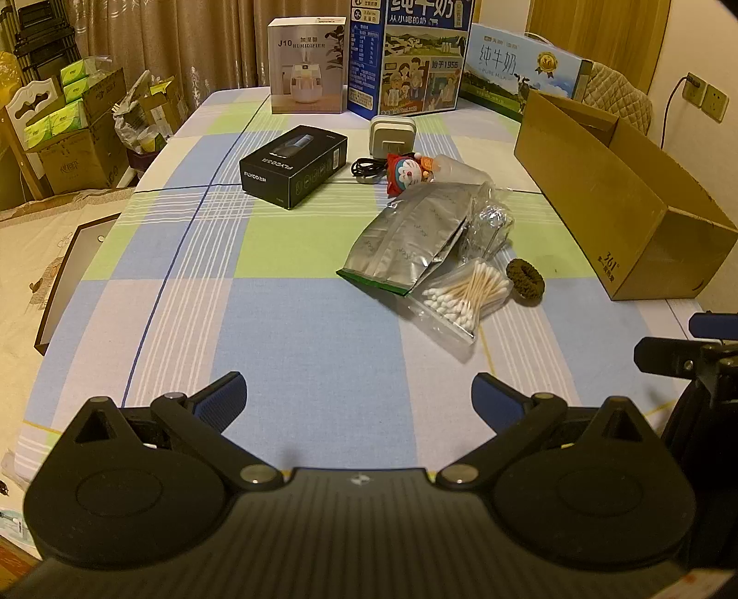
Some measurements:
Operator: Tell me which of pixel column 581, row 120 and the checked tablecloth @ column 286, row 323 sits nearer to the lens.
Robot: The checked tablecloth @ column 286, row 323
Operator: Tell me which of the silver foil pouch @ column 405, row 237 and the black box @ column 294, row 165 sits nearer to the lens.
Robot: The silver foil pouch
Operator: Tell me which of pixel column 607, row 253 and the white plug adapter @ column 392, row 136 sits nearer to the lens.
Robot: Pixel column 607, row 253
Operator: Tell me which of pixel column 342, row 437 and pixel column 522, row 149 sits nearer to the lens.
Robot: Pixel column 342, row 437
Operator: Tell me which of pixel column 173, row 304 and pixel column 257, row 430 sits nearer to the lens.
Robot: Pixel column 257, row 430
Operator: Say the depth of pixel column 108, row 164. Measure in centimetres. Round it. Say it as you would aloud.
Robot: Ninety-one centimetres
